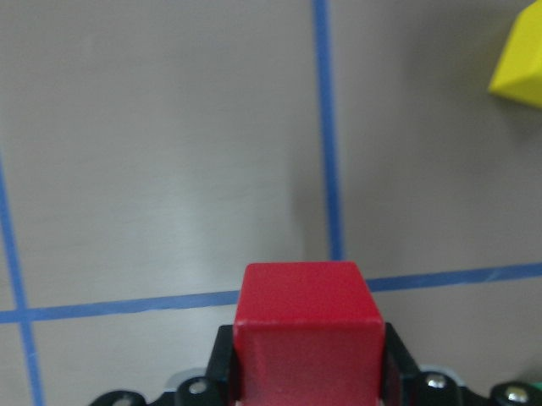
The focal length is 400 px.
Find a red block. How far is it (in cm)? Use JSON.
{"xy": [309, 325], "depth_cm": 13.5}
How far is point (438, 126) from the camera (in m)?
0.273
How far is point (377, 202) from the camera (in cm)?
28.6
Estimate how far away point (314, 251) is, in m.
0.296
